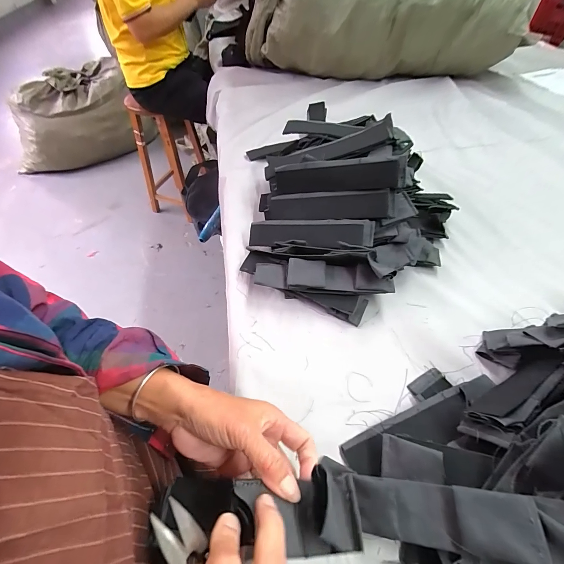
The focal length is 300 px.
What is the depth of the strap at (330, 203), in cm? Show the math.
Opposite edges: (267, 205), (394, 205)
True span ~ 20.9 cm
Span in pixels = 394 - 267 = 127 px
Depth = focal length * true span / span in pixels = 300 * 20.9 / 127 = 49.4 cm
